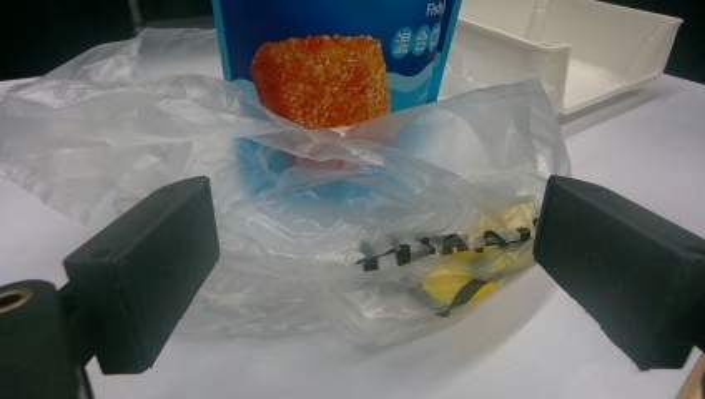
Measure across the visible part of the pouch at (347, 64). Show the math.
Actual size ≈ 13.4 cm
Endpoints: (223, 64), (443, 64)
Apparent size = 443 − 223 = 220 px
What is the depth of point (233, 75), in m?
0.20
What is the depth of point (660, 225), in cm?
6.6
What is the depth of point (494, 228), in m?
0.18
